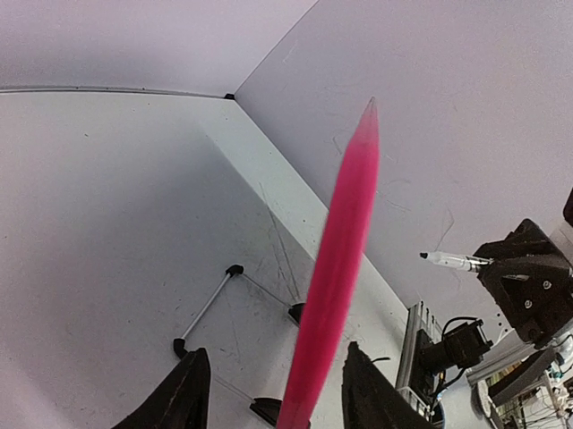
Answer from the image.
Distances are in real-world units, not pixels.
How far is the point at (153, 94) away from the point at (521, 102)? -> 76.7 centimetres
Can you tell how far the point at (108, 356) is from the camera? -> 21.5 centimetres
Tell me how far into the scene the point at (73, 88) sits, measured from the camera. -> 40.4 centimetres
Quick one: depth of the point at (521, 102)? -> 48.8 centimetres
Camera distance of the point at (153, 94)? -> 52.5 centimetres
Camera-to-point at (149, 317) range? -> 26.8 centimetres
In the actual world, the point at (149, 317) is how far from the point at (190, 77)? -> 54.2 centimetres
Tell me the distance from the camera to the point at (190, 77). -> 62.4 centimetres
